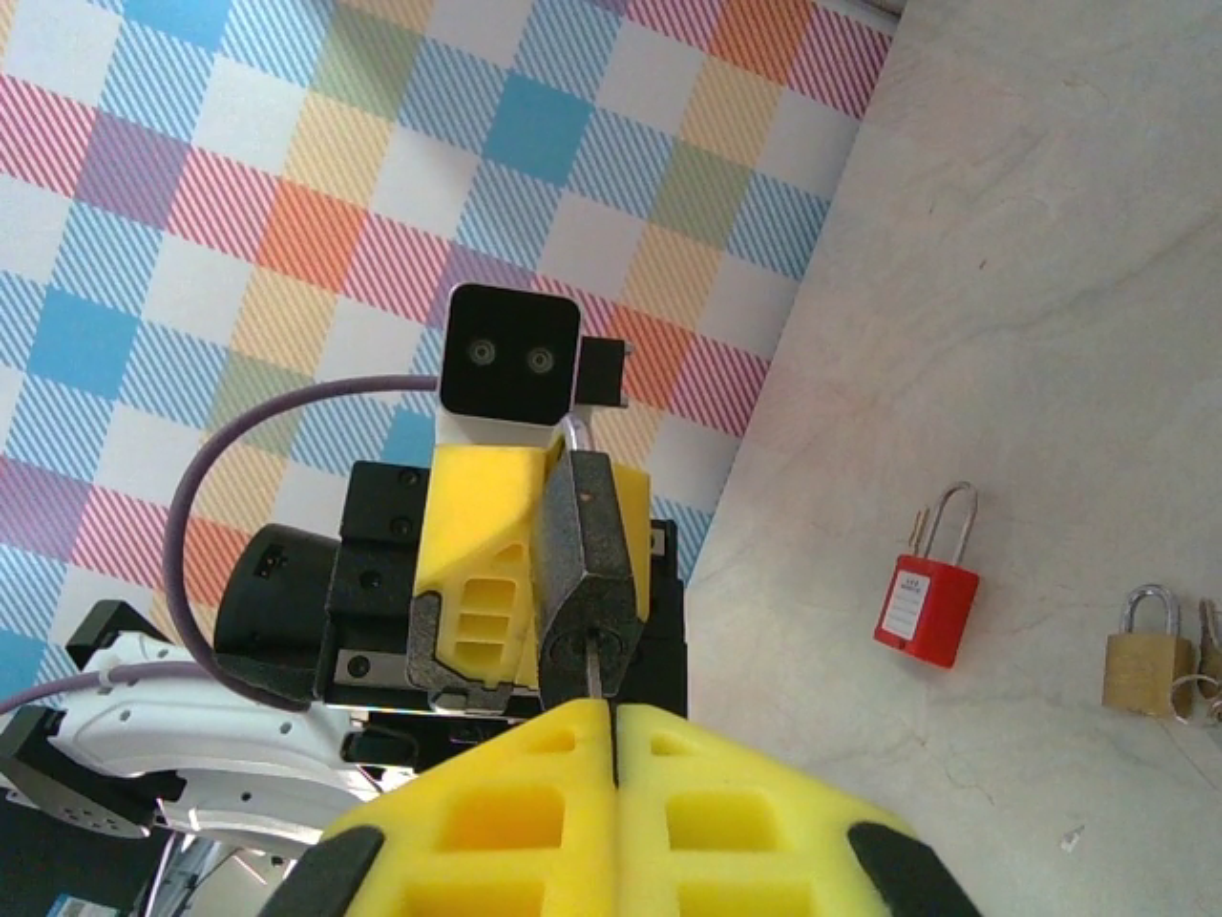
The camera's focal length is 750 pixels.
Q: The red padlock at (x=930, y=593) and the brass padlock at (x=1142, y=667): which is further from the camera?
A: The red padlock.
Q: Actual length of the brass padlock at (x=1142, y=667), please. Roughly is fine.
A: About 4 cm.
